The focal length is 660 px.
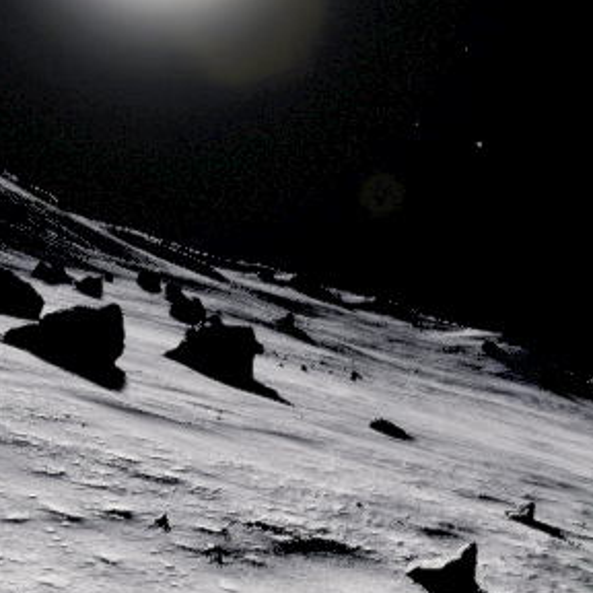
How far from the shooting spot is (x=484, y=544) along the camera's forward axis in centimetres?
415

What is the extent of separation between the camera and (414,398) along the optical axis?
2669 cm

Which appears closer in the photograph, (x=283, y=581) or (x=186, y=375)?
(x=283, y=581)

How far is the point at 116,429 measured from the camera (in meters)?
4.81

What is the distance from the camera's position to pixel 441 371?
71510 mm

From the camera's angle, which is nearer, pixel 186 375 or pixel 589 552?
pixel 589 552

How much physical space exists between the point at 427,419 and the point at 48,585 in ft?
59.4

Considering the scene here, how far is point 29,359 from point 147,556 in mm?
5626

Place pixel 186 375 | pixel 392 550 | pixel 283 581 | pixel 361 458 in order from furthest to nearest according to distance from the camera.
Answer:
pixel 186 375 → pixel 361 458 → pixel 392 550 → pixel 283 581

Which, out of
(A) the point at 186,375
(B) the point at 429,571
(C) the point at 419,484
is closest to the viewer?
(B) the point at 429,571

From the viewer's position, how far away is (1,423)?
4.06m

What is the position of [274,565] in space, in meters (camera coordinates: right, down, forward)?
(-0.05, 1.07, 2.71)

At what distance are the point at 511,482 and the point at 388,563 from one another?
21.6 ft

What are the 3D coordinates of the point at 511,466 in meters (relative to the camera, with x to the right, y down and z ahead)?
(4.17, 3.32, 12.13)

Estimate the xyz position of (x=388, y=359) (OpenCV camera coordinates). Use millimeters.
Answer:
(10121, 6867, 68791)

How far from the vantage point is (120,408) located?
5.83 metres

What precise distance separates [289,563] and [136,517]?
643mm

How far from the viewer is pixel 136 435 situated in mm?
4785

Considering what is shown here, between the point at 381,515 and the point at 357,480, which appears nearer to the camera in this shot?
the point at 381,515

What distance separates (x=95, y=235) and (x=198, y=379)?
62.5 metres

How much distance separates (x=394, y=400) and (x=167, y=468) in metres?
19.7

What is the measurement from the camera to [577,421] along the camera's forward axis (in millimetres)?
57575

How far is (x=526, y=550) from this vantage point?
430 centimetres
